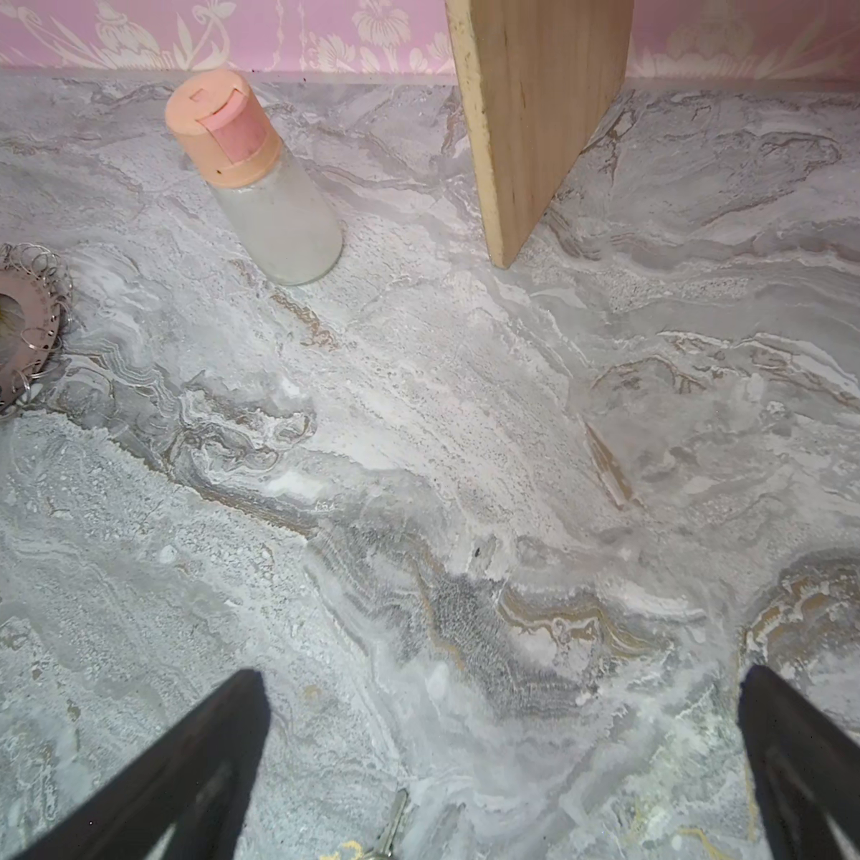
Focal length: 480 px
**Question:** Would the bottle at (281, 216) get closer to the centre if the camera's view shifted left?
**Answer:** yes

**Question:** Would the horizontal pixel coordinate of the centre be larger than that of the bottle at (281, 216)?
**Answer:** yes

